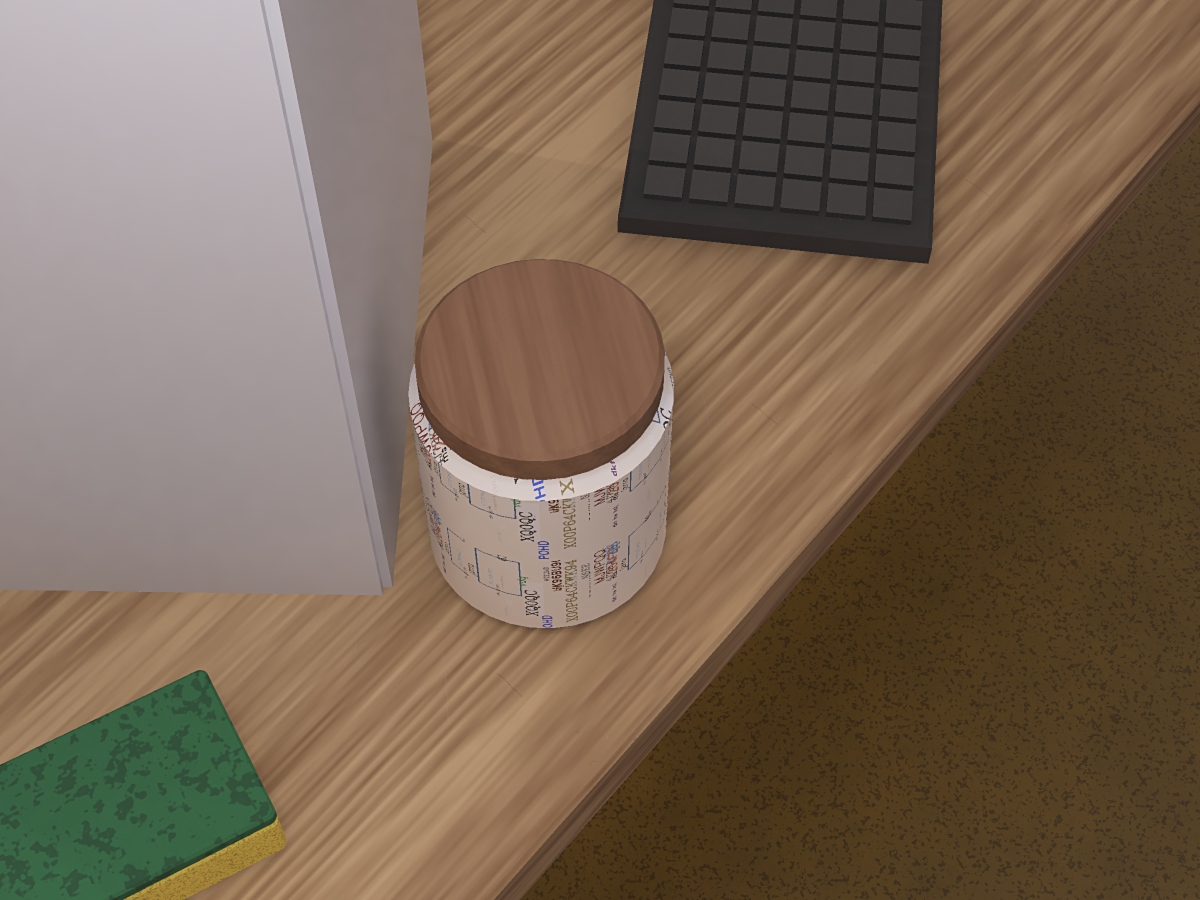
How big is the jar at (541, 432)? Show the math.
True size ≈ 13.4 cm
Edge pixels: (541, 259), (541, 627)
Apparent size = 627 - 259 = 368 px
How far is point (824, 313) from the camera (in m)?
0.75
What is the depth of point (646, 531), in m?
0.64
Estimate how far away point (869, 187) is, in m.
0.77
